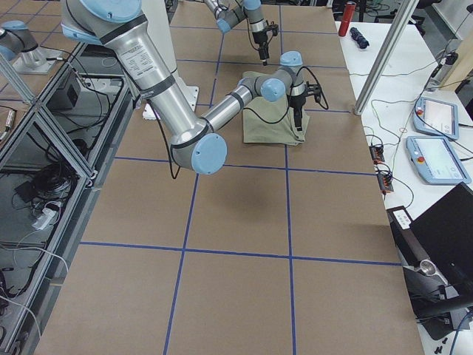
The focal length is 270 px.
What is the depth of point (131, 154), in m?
1.283
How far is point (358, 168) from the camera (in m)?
1.240
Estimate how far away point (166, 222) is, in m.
1.085
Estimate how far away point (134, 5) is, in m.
0.556
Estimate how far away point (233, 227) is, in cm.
107.2
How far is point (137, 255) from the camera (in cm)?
100.9
